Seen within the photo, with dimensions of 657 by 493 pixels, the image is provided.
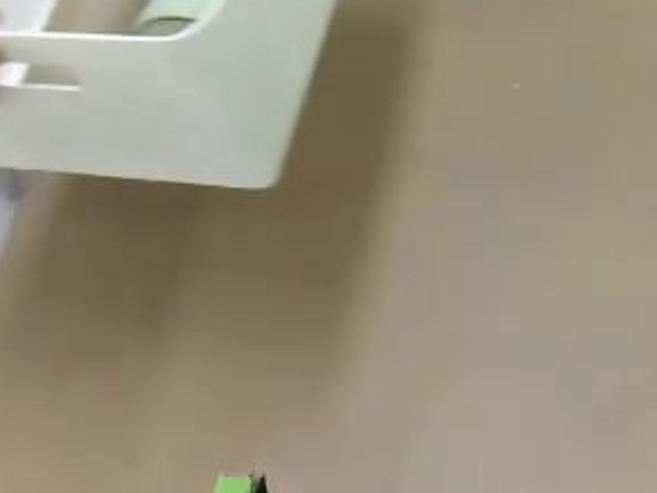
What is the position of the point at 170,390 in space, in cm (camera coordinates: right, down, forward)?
(-11.8, 10.6, 59.5)

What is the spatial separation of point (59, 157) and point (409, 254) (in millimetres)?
276

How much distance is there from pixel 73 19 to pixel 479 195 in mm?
329

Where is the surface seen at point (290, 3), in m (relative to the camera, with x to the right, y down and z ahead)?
(-0.022, -0.130, 0.428)

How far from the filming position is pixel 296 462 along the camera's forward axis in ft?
1.788

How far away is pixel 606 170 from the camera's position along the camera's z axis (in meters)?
0.606

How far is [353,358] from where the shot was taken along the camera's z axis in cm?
57.6

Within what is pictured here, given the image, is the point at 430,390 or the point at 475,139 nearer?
the point at 430,390

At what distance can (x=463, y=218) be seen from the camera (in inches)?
24.14

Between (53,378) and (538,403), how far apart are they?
1.219ft

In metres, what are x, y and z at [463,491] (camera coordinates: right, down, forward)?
(0.085, 0.159, 0.509)

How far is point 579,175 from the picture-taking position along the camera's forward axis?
61.0cm

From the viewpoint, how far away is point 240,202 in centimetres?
66.7

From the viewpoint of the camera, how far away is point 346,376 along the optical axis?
1.867 ft

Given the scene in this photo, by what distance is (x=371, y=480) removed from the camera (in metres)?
0.527

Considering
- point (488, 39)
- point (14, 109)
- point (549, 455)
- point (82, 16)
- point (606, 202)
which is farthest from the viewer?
point (488, 39)

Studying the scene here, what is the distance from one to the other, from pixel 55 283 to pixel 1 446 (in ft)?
0.476

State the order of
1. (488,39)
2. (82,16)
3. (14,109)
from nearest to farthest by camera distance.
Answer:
(14,109)
(82,16)
(488,39)

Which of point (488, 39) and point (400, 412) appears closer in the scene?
point (400, 412)

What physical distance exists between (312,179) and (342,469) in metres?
0.240

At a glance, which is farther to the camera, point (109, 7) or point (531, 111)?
point (531, 111)

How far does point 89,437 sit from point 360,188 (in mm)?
285

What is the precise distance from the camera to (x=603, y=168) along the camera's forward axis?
1.995ft
